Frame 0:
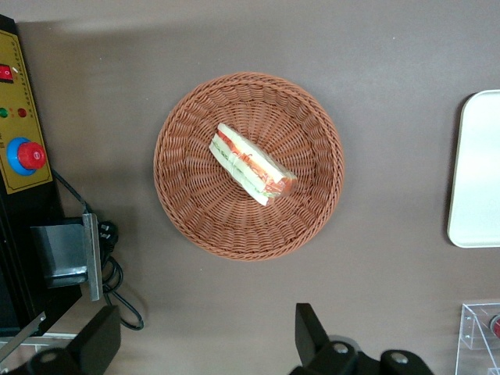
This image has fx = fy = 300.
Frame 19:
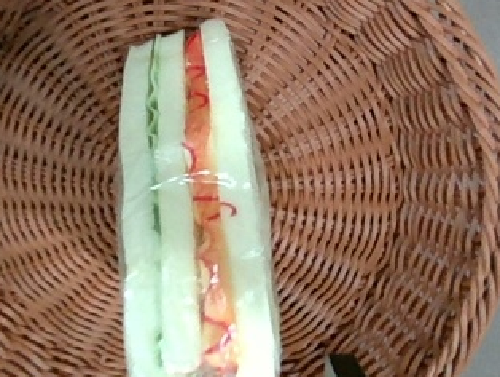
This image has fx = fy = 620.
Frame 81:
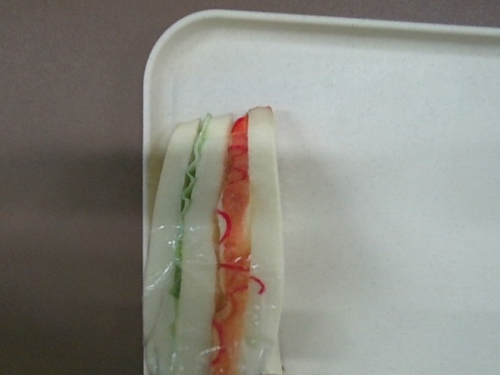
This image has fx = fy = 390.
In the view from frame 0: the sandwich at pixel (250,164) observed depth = 0.418 metres
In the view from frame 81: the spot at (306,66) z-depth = 0.184 metres
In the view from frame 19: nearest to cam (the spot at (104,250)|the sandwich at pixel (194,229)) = the sandwich at pixel (194,229)
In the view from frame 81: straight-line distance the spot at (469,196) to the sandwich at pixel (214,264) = 0.134 metres
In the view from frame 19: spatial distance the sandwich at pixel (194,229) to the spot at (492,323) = 0.201 metres
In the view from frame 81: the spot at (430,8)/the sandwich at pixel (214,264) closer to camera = the sandwich at pixel (214,264)
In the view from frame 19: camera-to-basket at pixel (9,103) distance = 0.289 metres
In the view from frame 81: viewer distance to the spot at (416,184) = 0.185 metres
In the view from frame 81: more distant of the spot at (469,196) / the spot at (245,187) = the spot at (469,196)
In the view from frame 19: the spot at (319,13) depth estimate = 0.279 metres
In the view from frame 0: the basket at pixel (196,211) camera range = 0.521 metres
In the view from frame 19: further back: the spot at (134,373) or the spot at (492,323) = the spot at (492,323)
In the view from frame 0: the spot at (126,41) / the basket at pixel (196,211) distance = 0.295 metres
